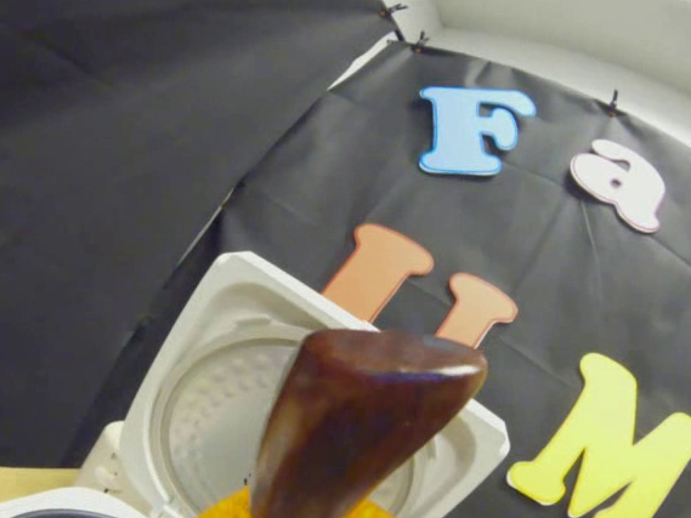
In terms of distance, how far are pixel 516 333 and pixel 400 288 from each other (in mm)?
209

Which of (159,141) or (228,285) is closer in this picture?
(228,285)

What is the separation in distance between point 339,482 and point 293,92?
782mm

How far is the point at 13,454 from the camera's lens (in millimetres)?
432

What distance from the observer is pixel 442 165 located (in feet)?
2.42

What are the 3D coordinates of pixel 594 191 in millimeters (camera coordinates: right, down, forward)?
(510, -184, 665)

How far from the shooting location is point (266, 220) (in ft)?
2.27

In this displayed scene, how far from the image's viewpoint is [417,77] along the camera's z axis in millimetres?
857

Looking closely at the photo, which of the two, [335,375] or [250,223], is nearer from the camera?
[335,375]

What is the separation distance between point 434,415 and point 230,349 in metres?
0.15

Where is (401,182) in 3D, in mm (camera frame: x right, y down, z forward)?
(108, -166, 723)

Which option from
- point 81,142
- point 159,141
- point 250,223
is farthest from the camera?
point 250,223

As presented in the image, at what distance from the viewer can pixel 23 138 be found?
1.257 feet

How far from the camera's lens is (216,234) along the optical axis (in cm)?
68.9

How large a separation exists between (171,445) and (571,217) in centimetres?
74.3

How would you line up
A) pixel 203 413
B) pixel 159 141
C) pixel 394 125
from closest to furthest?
pixel 203 413, pixel 159 141, pixel 394 125

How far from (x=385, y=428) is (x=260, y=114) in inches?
28.38

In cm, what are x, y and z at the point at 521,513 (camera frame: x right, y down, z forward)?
(29.3, 41.0, 42.4)

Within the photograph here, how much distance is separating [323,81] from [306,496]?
84.5 centimetres

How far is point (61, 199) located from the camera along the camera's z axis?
45.6 cm

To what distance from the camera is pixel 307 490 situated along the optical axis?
0.06 meters

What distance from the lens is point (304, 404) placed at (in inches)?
2.41

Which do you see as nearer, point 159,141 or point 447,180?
point 159,141
